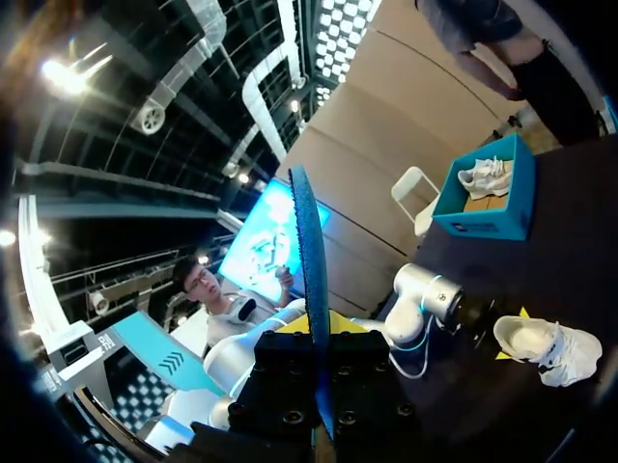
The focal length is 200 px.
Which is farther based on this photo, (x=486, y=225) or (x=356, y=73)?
(x=356, y=73)

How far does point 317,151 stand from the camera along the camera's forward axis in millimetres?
1979

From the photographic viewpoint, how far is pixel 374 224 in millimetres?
2081

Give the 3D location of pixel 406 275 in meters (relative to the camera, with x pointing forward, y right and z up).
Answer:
(0.504, 0.220, -0.102)

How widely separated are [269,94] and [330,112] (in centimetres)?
425.0

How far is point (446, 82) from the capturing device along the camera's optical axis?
133.0 cm

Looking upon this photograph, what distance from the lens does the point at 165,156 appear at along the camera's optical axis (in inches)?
135.90

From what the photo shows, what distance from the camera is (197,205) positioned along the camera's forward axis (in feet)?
17.724

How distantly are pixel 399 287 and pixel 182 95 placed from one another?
15.989 feet

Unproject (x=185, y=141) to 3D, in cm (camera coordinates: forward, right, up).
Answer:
(377.6, -338.7, 236.8)

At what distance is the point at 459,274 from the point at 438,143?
6.769ft

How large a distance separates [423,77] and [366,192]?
1461 mm

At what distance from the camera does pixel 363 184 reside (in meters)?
2.026

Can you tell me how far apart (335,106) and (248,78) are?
334.5 cm

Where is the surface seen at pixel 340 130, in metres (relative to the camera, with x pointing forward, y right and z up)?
(1.942, 0.183, 1.126)

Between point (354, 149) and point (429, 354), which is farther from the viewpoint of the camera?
point (354, 149)

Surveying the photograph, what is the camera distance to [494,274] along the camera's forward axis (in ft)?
1.379

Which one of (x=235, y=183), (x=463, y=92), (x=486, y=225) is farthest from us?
(x=235, y=183)

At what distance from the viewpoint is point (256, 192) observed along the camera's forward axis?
281.26 inches

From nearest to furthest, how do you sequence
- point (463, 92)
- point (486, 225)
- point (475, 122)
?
point (486, 225) < point (463, 92) < point (475, 122)

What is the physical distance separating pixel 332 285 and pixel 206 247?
5.875 metres

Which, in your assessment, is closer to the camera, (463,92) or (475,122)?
(463,92)

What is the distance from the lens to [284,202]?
1.827 m
